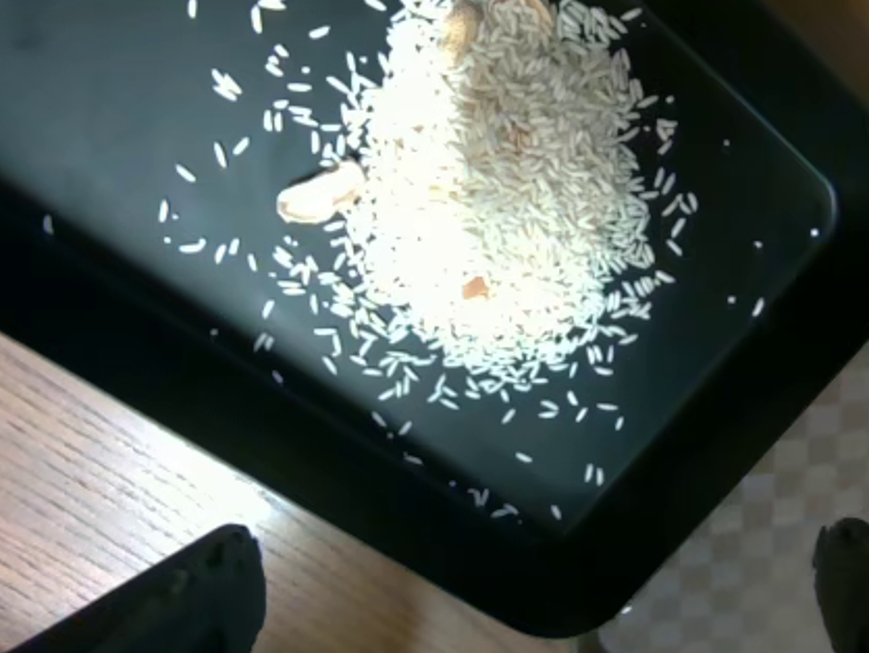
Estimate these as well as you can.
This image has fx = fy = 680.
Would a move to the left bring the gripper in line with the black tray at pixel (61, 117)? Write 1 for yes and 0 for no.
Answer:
1
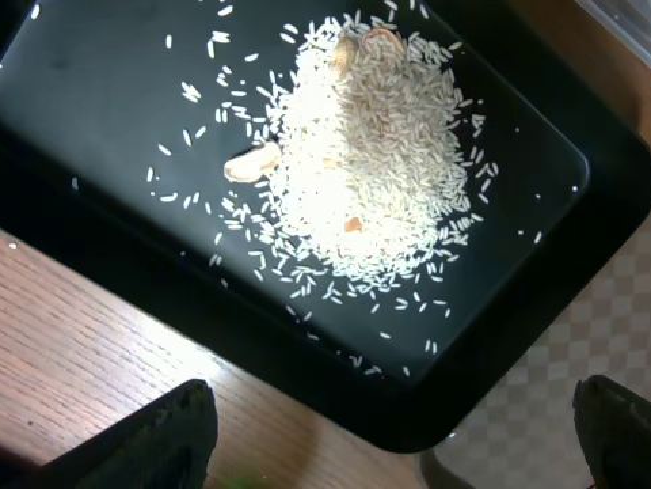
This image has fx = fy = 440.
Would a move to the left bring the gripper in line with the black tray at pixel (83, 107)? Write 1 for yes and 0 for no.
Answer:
1
